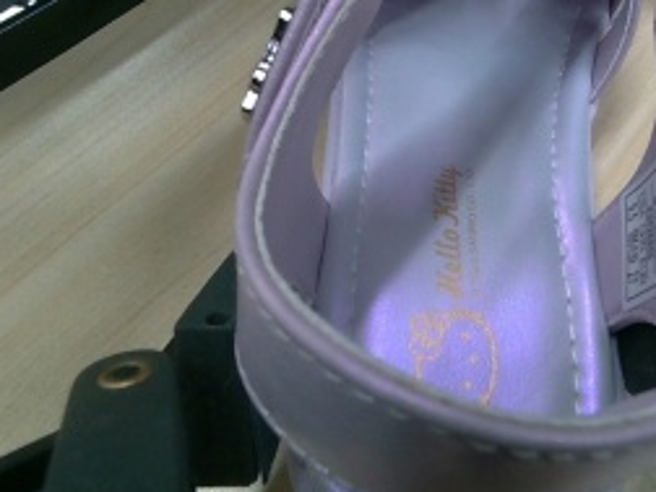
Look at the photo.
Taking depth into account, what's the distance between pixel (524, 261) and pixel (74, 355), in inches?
about 3.4 in
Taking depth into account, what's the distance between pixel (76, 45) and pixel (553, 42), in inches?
about 4.8 in
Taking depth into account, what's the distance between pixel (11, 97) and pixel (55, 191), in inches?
about 1.4 in
